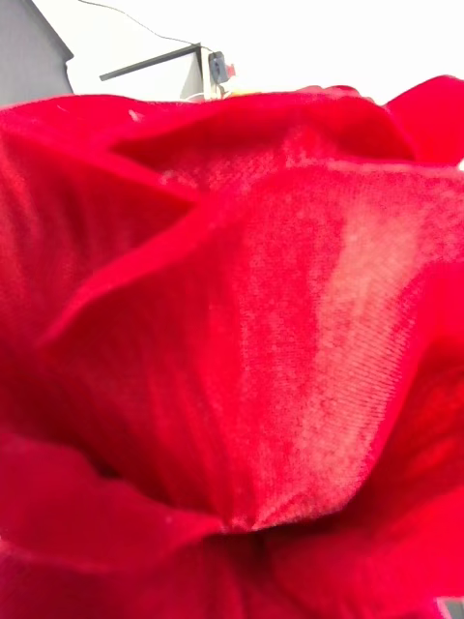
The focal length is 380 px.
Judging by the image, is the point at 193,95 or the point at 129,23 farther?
the point at 193,95

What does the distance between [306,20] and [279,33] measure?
141 millimetres

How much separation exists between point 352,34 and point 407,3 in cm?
26.3

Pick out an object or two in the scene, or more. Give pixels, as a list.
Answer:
- red petals (232, 338)

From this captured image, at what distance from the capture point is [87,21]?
1831 mm

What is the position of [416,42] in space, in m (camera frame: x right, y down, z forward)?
(0.989, -1.424, 1.991)

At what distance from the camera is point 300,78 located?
2.205 meters

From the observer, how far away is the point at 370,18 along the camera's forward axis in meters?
1.872

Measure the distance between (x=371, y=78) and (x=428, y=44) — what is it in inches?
12.27

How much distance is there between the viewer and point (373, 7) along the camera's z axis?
182.1cm

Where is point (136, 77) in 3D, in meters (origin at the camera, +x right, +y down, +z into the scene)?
(-0.533, -1.331, 2.153)

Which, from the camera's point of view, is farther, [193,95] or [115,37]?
[193,95]

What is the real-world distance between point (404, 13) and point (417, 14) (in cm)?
6.8

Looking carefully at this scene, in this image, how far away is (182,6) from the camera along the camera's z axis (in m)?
1.778

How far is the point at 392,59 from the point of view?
2.089 meters

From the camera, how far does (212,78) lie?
6.557 ft

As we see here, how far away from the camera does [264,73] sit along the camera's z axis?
85.31 inches
